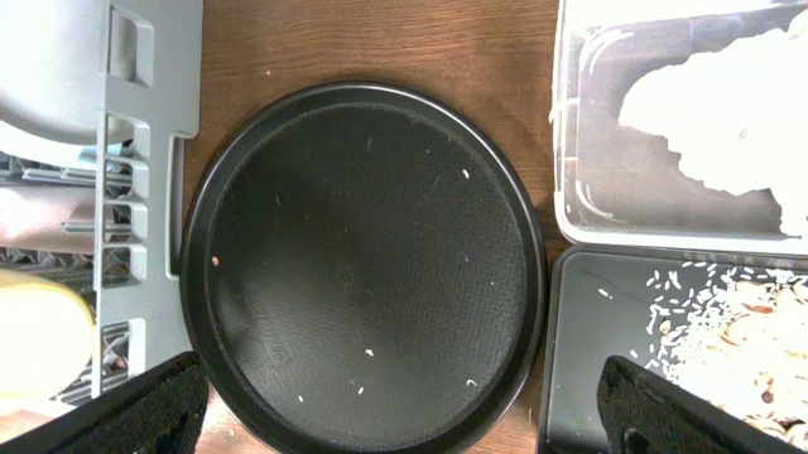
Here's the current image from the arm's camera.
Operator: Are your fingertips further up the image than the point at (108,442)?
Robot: yes
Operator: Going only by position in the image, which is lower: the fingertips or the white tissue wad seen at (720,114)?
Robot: the fingertips
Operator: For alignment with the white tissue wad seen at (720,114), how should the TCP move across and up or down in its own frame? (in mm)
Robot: right 225 and up 24
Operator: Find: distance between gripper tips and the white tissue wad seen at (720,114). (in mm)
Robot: 318
